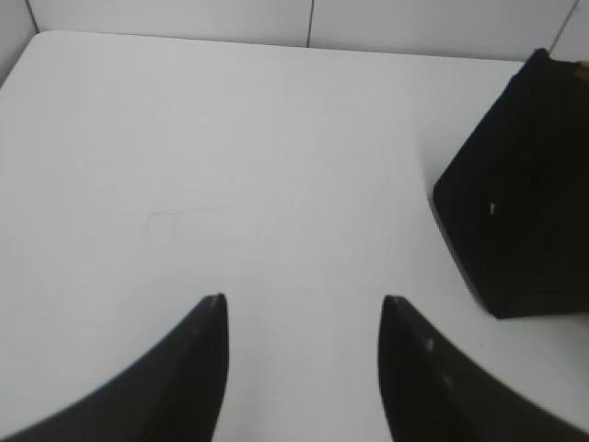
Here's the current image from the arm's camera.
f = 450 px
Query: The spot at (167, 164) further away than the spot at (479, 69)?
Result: no
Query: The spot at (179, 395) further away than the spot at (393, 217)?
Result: no
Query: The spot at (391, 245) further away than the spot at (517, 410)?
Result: yes
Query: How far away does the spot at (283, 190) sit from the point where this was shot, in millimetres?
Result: 504 millimeters
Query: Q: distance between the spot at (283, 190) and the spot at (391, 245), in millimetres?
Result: 133 millimeters
